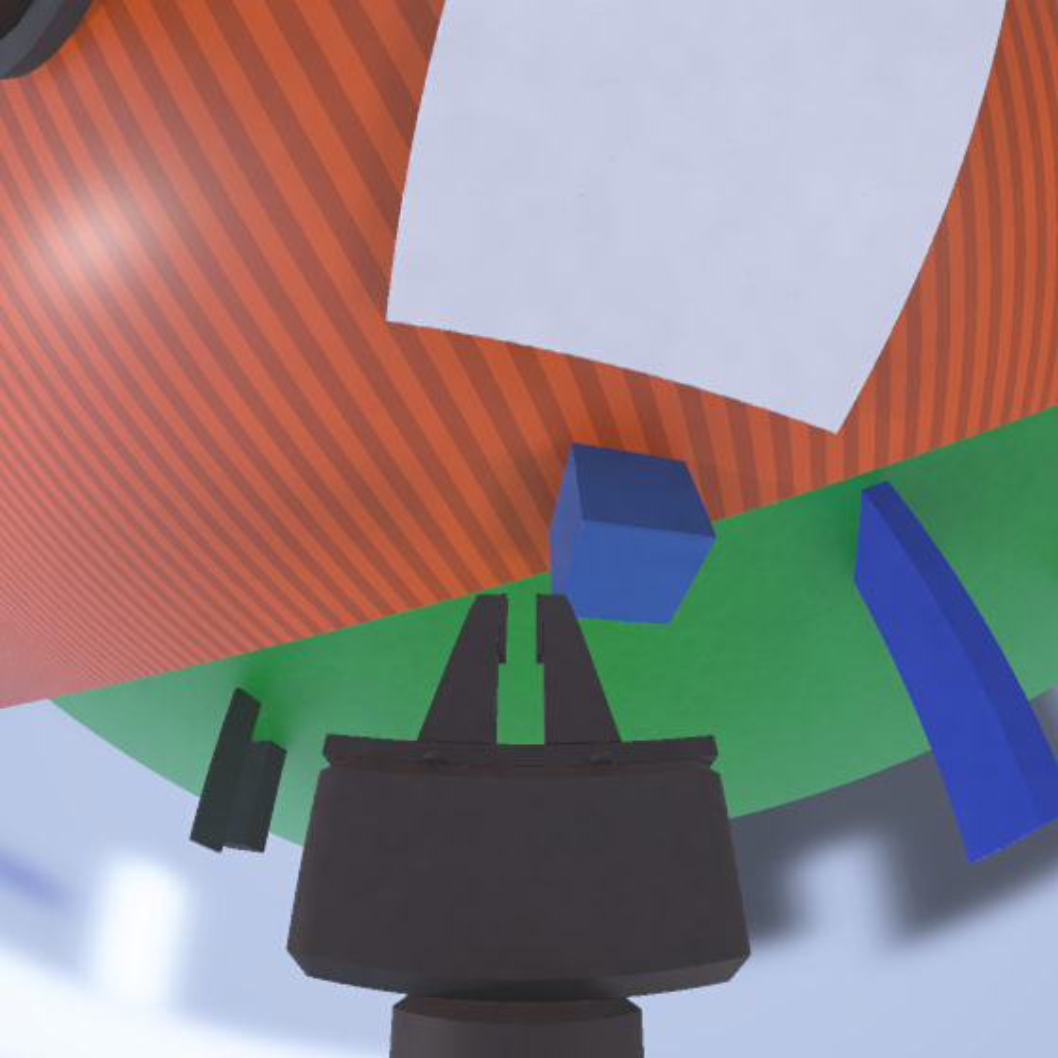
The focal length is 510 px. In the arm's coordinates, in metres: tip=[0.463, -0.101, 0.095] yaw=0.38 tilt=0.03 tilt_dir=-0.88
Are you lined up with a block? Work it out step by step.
Block: at (626, 535)
Spot straight below the gripper: (522, 447)
Offset right in the image ~ 0.035 m
Offset up in the image ~ -0.003 m
Image right, in the arm's axes = (cos(yaw), sin(yaw)) = (cos(0.38), sin(0.38)) = (0.929, 0.371)
Image up, in the arm's axes = (-sin(yaw), cos(yaw)) = (-0.371, 0.929)
Move = offset right * image right + offset up * image up = 0.035 * (0.929, 0.371) + (-0.003) * (-0.371, 0.929) = (0.034, 0.010) m
Goal = tip + move = (0.463, -0.101) + (0.034, 0.010) = (0.497, -0.091) m
Distance to move = sqrt(0.034**2 + 0.010**2) = 0.035 m
Lined up (within 0.02 m)? 0.035 >= 0.02, so no
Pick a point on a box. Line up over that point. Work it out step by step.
Box: at (690, 182)
Spot straight below the gripper: (522, 447)
Offset right in the image ~ 0.045 m
Offset up in the image ~ 0.108 m
Image right, in the arm's axes = (cos(yaw), sin(yaw)) = (cos(0.38), sin(0.38)) = (0.929, 0.371)
Image up, in the arm's axes = (-sin(yaw), cos(yaw)) = (-0.371, 0.929)
Move = offset right * image right + offset up * image up = 0.045 * (0.929, 0.371) + 0.108 * (-0.371, 0.929) = (0.002, 0.117) m
Goal = tip + move = (0.463, -0.101) + (0.002, 0.117) = (0.465, 0.016) m
Distance to move = sqrt(0.002**2 + 0.117**2) = 0.117 m
Lined up before the move (within 0.02 m)? 0.117 >= 0.02, so no
